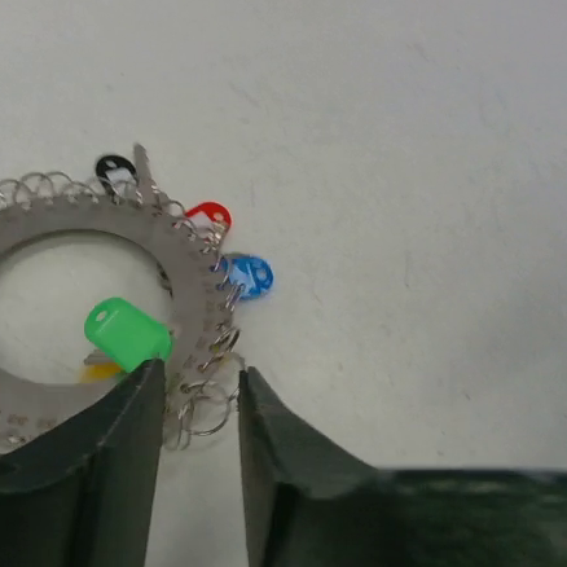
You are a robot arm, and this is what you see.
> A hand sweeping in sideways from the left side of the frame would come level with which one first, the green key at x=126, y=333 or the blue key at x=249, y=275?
the green key
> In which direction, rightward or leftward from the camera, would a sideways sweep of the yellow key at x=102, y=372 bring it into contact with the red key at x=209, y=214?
rightward
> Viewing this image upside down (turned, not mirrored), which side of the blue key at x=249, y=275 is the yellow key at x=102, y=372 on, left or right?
right
